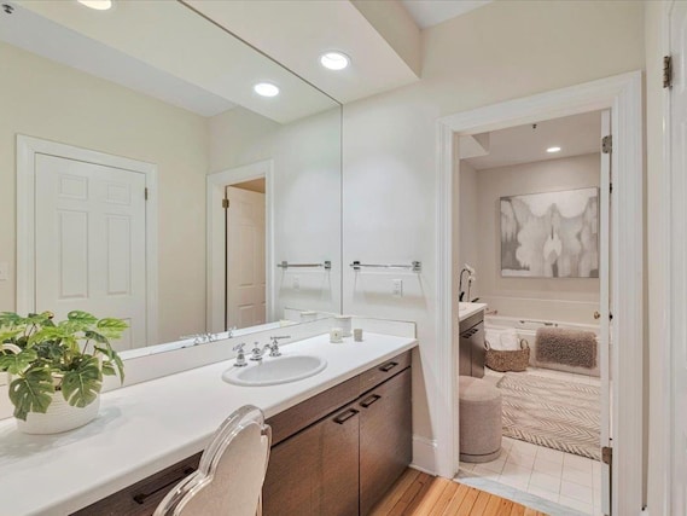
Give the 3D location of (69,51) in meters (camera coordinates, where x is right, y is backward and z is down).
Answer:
(-1.07, -1.40, -0.81)

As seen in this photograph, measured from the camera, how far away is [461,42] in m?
1.99

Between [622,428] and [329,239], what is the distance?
1.92m

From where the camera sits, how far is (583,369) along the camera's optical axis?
3641 millimetres

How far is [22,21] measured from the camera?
1.28 m

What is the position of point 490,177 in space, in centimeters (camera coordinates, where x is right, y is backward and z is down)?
(214, -489, -117)

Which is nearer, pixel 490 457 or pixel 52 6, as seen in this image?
pixel 52 6

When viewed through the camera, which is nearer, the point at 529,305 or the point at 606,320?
the point at 606,320

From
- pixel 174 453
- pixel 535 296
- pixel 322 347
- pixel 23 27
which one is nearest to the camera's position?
pixel 174 453

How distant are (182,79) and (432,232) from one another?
158 centimetres

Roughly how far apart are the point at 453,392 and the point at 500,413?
0.49 metres

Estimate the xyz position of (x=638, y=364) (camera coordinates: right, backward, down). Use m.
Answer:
(1.32, -1.49, 0.48)

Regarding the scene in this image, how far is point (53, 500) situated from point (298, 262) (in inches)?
70.1

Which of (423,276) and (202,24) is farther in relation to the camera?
(423,276)

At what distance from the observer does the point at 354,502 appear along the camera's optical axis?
160cm

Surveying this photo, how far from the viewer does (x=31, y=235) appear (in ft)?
4.11

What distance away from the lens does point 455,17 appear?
6.57ft

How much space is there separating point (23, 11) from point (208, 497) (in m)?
1.73

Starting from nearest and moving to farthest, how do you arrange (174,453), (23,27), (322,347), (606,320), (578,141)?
(174,453) < (23,27) < (606,320) < (322,347) < (578,141)

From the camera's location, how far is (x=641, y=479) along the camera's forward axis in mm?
1493

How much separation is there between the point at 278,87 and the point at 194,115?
0.63 metres

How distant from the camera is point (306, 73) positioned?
2.14m

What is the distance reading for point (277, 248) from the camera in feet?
7.60
